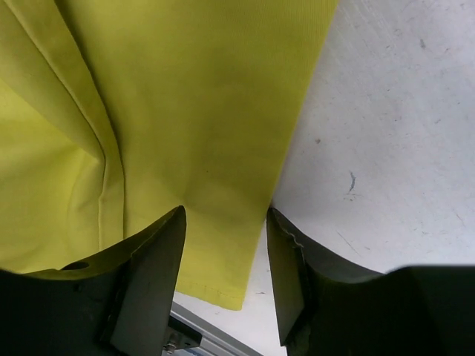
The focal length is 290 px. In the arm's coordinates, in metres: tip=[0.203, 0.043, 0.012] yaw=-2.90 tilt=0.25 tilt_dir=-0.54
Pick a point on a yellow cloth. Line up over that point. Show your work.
Yellow cloth: at (144, 107)
Spot straight below the gripper: (227, 208)
Offset right in the image ≈ -0.034 m
Offset up in the image ≈ 0.055 m
Image right, in the arm's axes = (cos(yaw), sin(yaw)) = (cos(-2.90), sin(-2.90)) = (-0.971, -0.239)
Image up, in the arm's axes = (-sin(yaw), cos(yaw)) = (0.239, -0.971)
Move = offset right · image right + offset up · image up = -0.034 · (-0.971, -0.239) + 0.055 · (0.239, -0.971) = (0.046, -0.045) m
Goal = tip + move = (0.203, 0.043) + (0.046, -0.045) = (0.249, -0.002) m
Length of the move = √(0.046² + (-0.045)²) = 0.064 m
Already lined up (within 0.02 m)? 0.064 ≥ 0.02, so no
